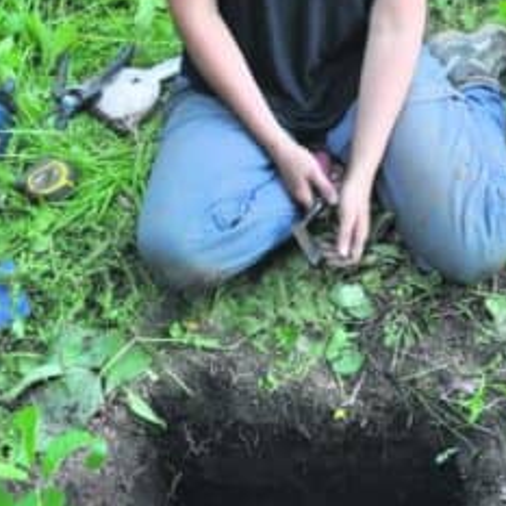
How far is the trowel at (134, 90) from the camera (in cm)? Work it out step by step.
Edges: (176, 57), (126, 133)
True size ≈ 19.4 cm
Size in pixels = √((176 - 126)² + (133 - 57)²) = 91 px
Focal length ≈ 1190 px
Depth = focal length × true size / size in pixels = 1190 × 19.4 / 91 = 253.7 cm
